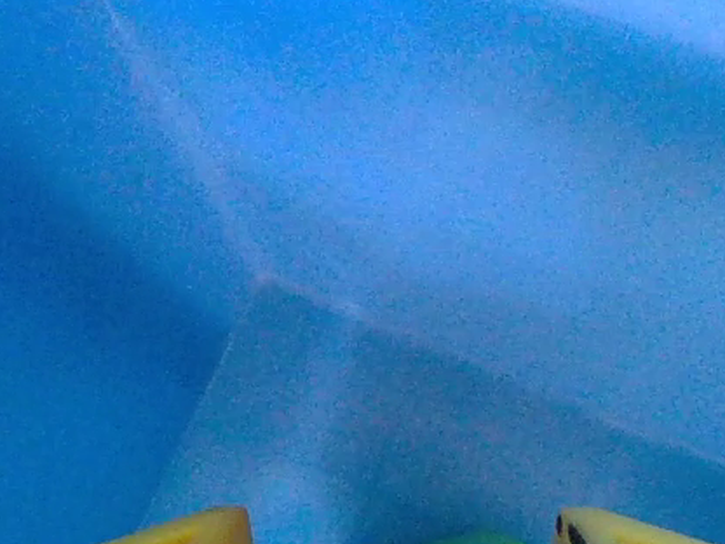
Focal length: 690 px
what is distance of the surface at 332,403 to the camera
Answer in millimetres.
About 147 millimetres.

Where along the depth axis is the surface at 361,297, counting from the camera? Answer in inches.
About 5.5 inches.

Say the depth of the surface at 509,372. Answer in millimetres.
About 143 millimetres.

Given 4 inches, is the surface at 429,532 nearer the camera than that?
No.

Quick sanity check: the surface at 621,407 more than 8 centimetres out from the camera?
Yes.

